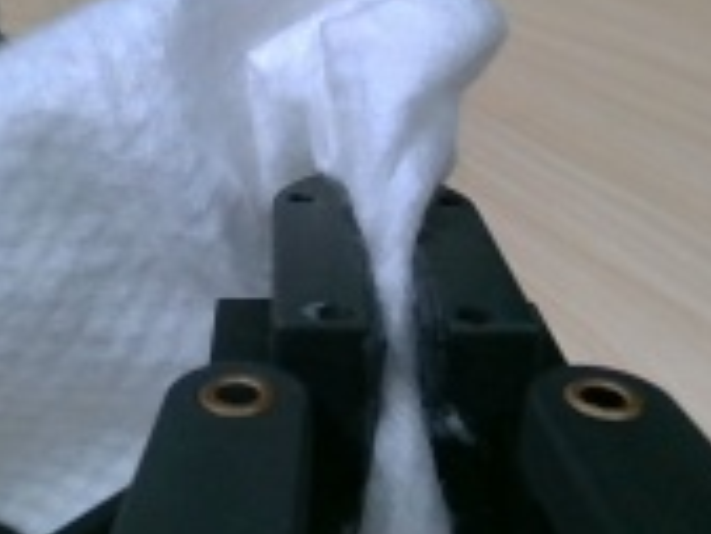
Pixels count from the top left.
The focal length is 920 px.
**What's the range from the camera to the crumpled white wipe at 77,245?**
I'd say 0.095 metres.

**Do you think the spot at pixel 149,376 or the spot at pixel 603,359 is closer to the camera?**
The closer one is the spot at pixel 149,376.

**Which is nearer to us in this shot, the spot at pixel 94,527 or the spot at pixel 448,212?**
The spot at pixel 94,527 is in front.

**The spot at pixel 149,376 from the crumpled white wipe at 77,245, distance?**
It's about 0.022 metres.

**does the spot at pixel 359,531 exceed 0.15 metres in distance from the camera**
Nope.

